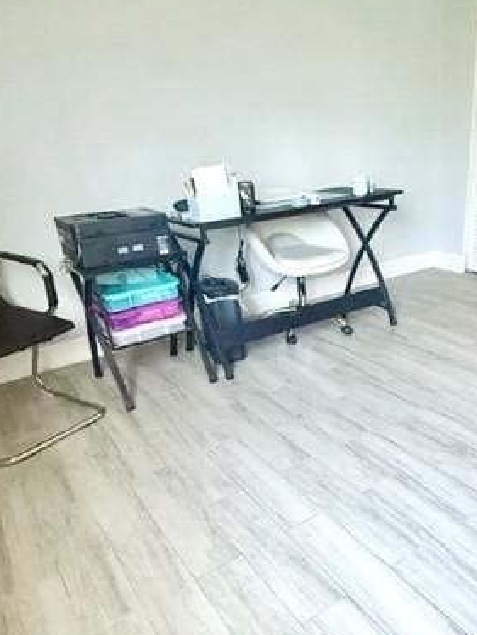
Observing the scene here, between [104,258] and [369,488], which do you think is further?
[104,258]

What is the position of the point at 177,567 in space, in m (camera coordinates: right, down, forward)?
(-0.18, 0.75, 1.43)

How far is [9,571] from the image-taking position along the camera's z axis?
153 centimetres

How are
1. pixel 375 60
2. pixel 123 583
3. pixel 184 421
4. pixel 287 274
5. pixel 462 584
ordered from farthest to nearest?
pixel 375 60
pixel 287 274
pixel 184 421
pixel 123 583
pixel 462 584

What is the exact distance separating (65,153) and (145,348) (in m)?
1.03

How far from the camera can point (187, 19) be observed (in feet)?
9.73

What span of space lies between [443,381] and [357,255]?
1.28m

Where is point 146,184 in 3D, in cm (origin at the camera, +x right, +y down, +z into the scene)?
(-44, -66, 301)

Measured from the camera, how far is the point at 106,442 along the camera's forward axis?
2160mm

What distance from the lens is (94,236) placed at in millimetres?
2333

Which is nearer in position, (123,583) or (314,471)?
(123,583)

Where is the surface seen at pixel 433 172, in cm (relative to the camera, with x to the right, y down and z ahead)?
(153, -108, 395)

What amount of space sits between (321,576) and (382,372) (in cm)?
136

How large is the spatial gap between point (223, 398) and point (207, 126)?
156cm

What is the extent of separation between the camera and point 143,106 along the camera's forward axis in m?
2.94

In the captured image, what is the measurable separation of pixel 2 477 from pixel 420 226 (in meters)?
3.31

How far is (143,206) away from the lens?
3.01m

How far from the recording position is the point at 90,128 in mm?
2859

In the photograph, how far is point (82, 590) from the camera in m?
1.42

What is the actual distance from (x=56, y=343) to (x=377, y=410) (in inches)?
69.7

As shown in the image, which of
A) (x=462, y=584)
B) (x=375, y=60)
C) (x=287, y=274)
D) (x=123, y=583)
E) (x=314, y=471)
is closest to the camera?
(x=462, y=584)

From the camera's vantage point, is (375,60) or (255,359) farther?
(375,60)

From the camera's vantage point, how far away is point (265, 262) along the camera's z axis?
2780 millimetres
